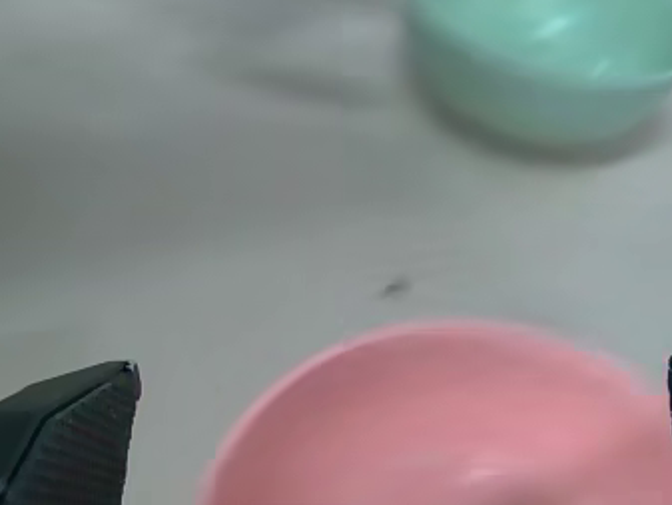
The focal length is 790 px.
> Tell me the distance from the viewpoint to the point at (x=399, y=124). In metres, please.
Roughly 0.343 m
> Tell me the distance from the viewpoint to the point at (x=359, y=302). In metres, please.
Roughly 0.279 m
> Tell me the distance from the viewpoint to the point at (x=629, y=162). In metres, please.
Roughly 0.347 m
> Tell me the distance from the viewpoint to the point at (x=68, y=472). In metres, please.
Roughly 0.075 m
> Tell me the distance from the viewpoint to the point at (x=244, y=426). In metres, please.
Roughly 0.182 m
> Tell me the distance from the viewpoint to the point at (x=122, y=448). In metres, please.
Roughly 0.094 m
